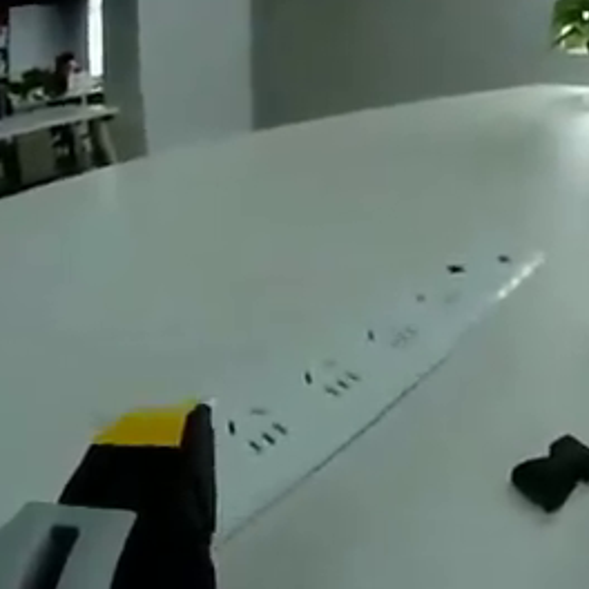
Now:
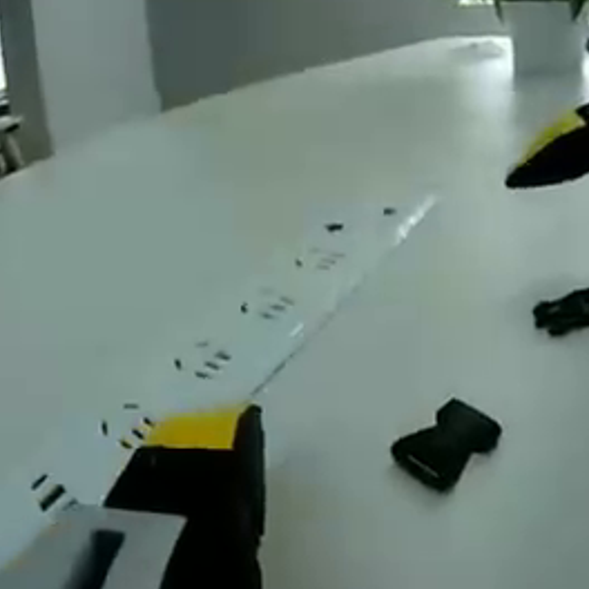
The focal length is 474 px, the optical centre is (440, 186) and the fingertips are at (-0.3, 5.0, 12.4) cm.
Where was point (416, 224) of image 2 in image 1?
[529, 274]
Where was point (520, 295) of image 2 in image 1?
out of view
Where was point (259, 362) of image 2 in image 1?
[387, 384]
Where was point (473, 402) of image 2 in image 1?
[583, 439]
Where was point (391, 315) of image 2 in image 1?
[508, 356]
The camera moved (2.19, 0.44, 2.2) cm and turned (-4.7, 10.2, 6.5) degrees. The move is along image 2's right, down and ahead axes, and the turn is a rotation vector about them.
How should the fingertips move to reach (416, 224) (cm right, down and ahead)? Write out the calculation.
Same point in image 1: (529, 274)
Lens distortion: too large to triangulate
Depth ≈ 26.8 cm
Right of the camera = (x - centre x) × depth / focal length = (416 - 440) × 26.8 / 474 = -1.4 cm
Down from the camera = (y - centre y) × depth / focal length = (224 - 186) × 26.8 / 474 = 2.1 cm
From the fingertips = (right, down, depth) - fingertips = (-1.4, 2.1, 26.8) - (-0.3, 5.0, 12.4) = (-1.1, -2.9, 14.4) cm
Would the fingertips close on that exact spot? no
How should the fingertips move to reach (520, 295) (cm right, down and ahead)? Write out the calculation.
Same point in image 1: out of view, so can't triangulate
Depth ≈ 19.9 cm
Right of the camera ≈ 3.5 cm
Down from the camera ≈ 4.7 cm
From the fingertips = (right, down, depth) - fingertips = (3.5, 4.7, 19.9) - (-0.3, 5.0, 12.4) = (3.8, -0.3, 7.5) cm
Would the fingertips close on that exact spot? no
